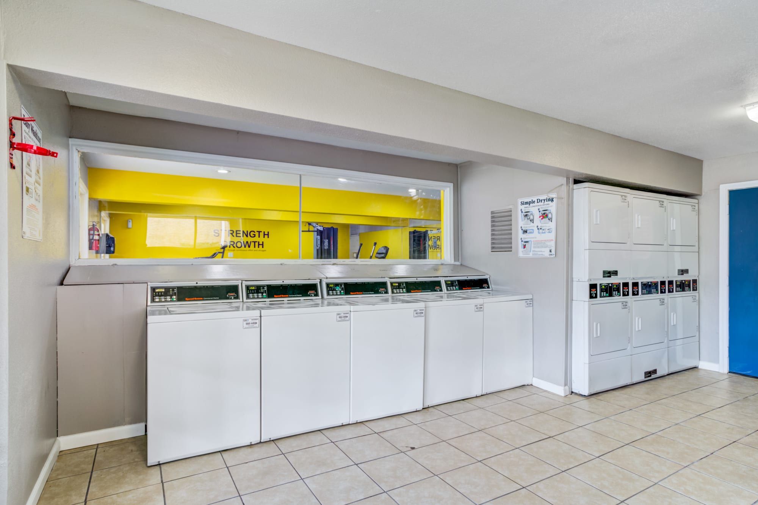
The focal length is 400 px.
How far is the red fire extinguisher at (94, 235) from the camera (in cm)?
336.1
